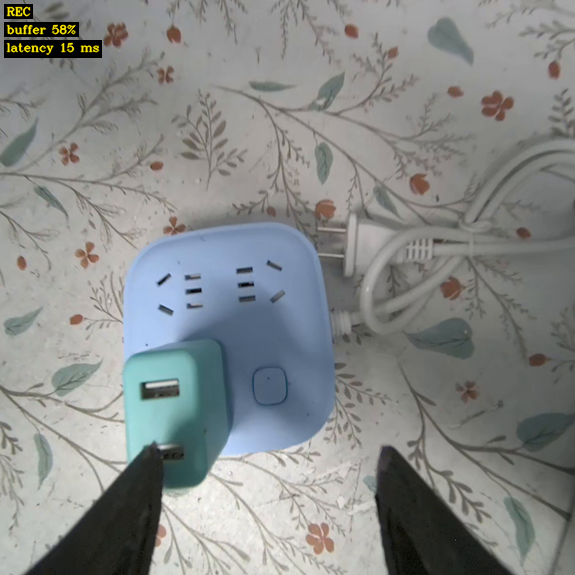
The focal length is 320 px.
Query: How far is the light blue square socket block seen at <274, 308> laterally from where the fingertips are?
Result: Around 4 millimeters right.
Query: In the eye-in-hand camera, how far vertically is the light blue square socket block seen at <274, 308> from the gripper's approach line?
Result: Around 9 millimeters up, I think.
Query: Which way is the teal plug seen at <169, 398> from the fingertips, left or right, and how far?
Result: Roughly 30 millimeters left for the teal plug seen at <169, 398>.
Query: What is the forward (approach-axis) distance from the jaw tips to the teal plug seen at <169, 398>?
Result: The teal plug seen at <169, 398> is 14 millimeters ahead.
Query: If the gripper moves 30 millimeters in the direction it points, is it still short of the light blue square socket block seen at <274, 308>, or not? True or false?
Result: true
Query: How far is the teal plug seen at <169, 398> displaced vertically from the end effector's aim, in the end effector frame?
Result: Shift 11 millimeters up to line up.
